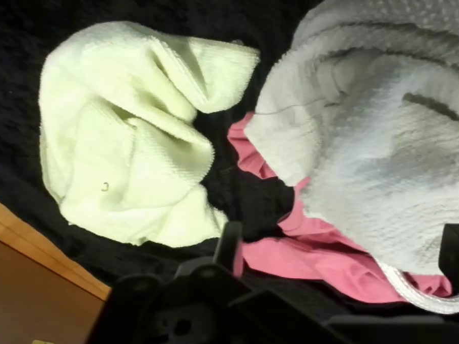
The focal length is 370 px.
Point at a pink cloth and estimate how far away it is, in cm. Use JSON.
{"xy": [317, 254], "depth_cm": 36.2}
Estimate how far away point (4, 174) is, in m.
0.406
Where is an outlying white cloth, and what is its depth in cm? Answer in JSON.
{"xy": [131, 76], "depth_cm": 26.4}
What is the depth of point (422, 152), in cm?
18.7
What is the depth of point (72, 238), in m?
0.465
